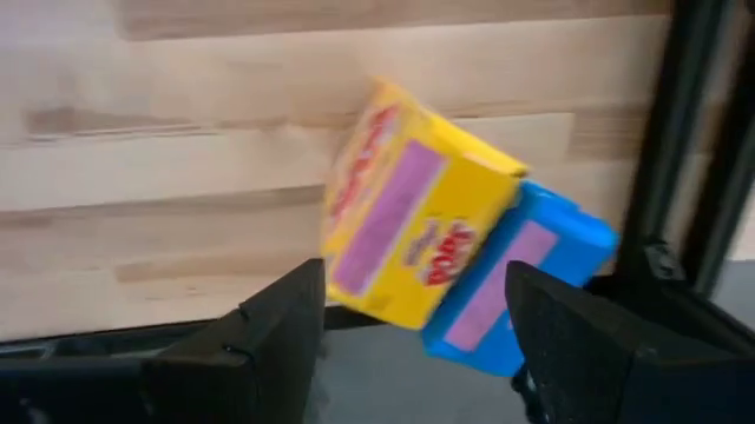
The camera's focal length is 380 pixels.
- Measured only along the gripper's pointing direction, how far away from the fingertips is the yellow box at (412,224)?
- I'd say 2.6 cm.
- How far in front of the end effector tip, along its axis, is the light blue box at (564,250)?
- About 2.5 cm, forward only.
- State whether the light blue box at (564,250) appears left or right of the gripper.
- Easy: right.
